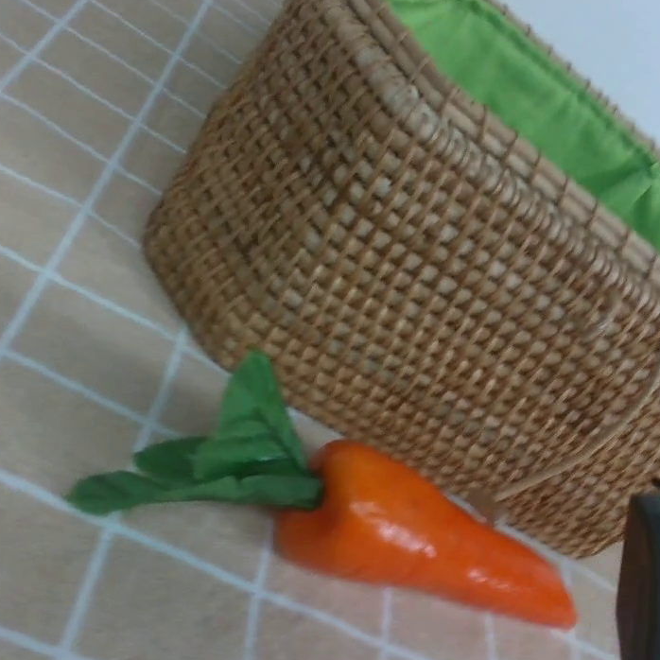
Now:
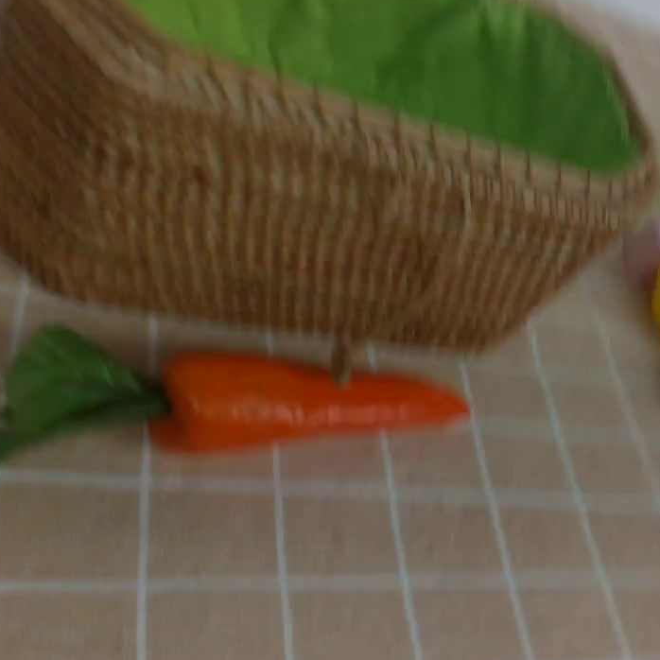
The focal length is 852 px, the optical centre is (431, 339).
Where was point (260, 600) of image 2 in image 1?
out of view
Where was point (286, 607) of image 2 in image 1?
out of view
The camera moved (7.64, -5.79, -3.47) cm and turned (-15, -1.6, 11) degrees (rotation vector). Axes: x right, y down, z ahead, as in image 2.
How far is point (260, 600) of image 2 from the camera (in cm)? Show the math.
In image 1: out of view, so can't triangulate
Depth ≈ 31.3 cm
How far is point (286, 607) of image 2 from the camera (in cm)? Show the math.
In image 1: out of view, so can't triangulate
Depth ≈ 31.6 cm
